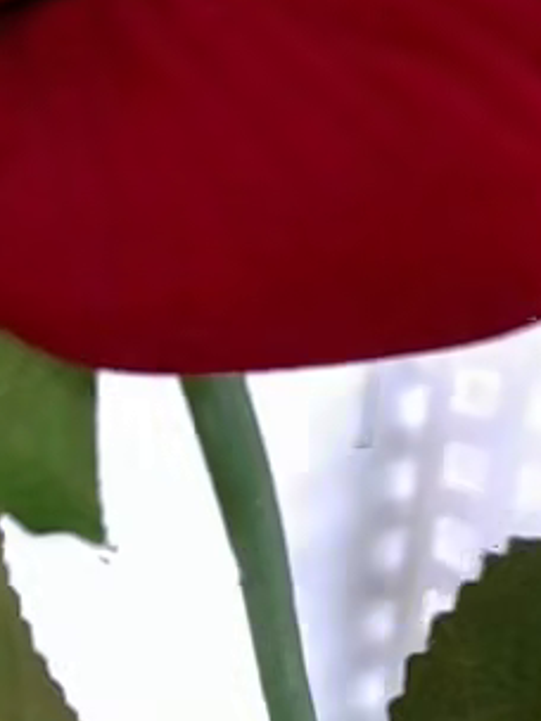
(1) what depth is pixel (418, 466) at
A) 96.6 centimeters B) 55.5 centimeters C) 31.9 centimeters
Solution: C
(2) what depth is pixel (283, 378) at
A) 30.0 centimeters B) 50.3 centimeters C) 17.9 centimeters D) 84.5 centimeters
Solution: A
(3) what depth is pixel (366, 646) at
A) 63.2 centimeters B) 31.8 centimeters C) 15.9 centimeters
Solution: B
